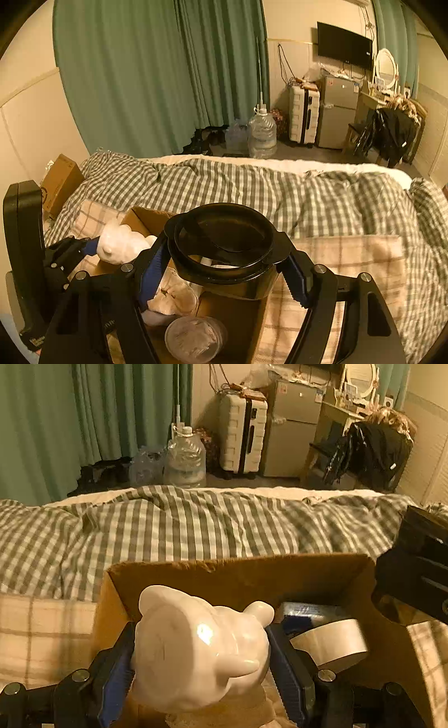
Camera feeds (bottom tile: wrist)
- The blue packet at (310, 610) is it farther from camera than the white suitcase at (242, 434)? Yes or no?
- No.
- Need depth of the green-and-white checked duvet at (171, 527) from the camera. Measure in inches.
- 12.2 in.
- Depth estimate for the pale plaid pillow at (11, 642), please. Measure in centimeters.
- 17.0 cm.
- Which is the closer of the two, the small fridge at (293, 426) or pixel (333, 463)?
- Pixel (333, 463).
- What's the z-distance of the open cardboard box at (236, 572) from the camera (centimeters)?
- 17.6 cm.
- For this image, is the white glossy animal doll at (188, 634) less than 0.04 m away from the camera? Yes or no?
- No.
